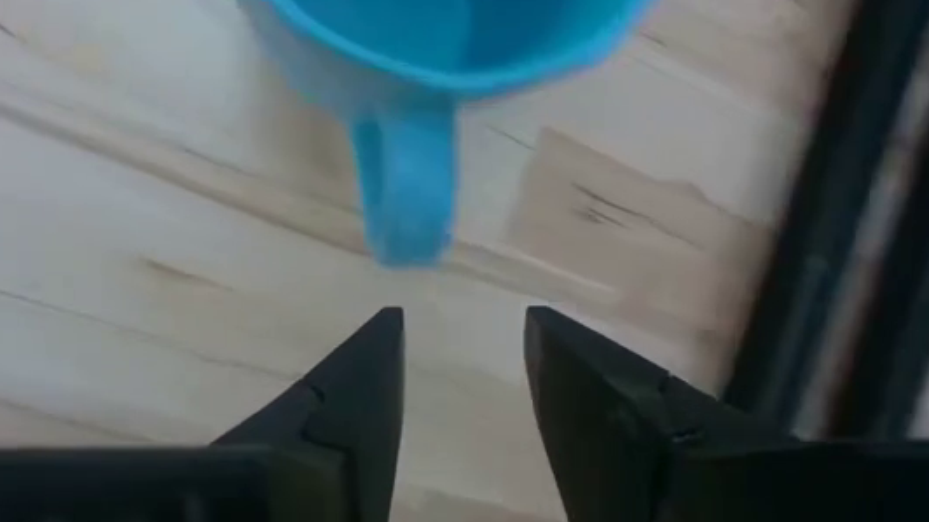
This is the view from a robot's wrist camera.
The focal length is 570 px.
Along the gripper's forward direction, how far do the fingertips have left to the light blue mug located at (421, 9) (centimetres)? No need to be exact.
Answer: 10 centimetres
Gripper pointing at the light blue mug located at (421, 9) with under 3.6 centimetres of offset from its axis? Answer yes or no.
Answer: no
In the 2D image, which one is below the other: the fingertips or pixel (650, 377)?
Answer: pixel (650, 377)
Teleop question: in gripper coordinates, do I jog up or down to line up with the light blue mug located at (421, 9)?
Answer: up
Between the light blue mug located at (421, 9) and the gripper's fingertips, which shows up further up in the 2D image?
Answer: the light blue mug located at (421, 9)
